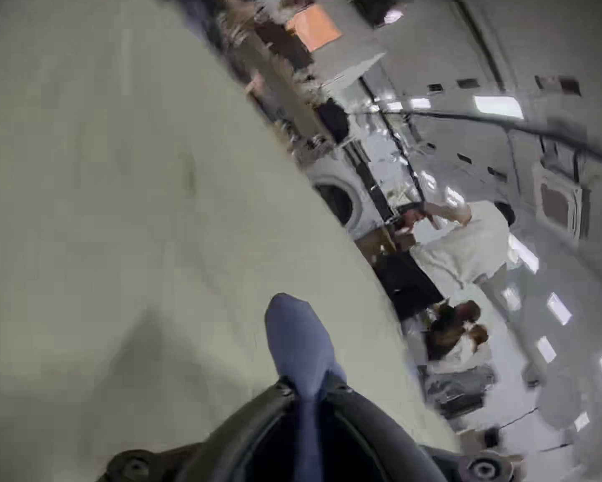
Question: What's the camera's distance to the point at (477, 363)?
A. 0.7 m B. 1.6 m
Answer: B. 1.6 m

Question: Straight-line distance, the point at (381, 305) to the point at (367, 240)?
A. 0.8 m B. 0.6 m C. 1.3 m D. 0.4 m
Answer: B. 0.6 m

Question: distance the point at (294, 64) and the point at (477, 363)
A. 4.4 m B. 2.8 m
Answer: B. 2.8 m

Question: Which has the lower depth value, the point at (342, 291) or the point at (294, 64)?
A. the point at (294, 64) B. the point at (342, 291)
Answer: B. the point at (342, 291)

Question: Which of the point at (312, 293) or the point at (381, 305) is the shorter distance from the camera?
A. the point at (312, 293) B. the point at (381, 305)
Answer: A. the point at (312, 293)

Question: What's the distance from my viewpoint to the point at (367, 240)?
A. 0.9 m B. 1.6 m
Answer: B. 1.6 m

